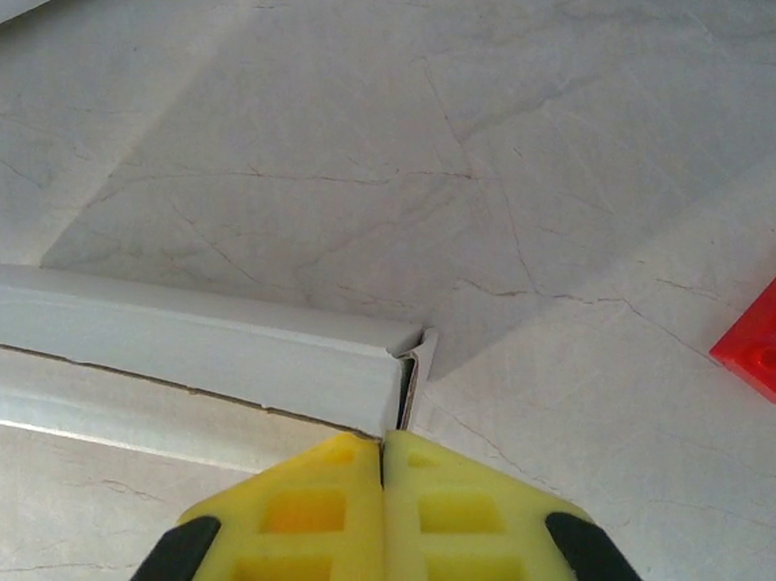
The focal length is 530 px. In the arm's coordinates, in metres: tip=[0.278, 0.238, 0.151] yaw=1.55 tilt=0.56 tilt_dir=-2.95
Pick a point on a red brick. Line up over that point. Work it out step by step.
Red brick: pixel (768, 340)
Going straight down, the gripper lands at: (419, 369)
Gap right in the image ≈ 0.130 m
Gap up in the image ≈ 0.013 m
Image right, in the arm's axes = (cos(yaw), sin(yaw)) = (cos(1.55), sin(1.55)) = (0.021, 1.000)
Image up, in the arm's axes = (-sin(yaw), cos(yaw)) = (-1.000, 0.021)
Move = gap right × image right + gap up × image up = 0.130 × (0.021, 1.000) + 0.013 × (-1.000, 0.021) = (-0.010, 0.130) m
New position = tip + move = (0.278, 0.238) + (-0.010, 0.130) = (0.268, 0.368) m
Distance to move = √((-0.010)² + 0.130²) = 0.130 m
Lined up to begin with (within 0.02 m)? 0.130 ≥ 0.02, so no
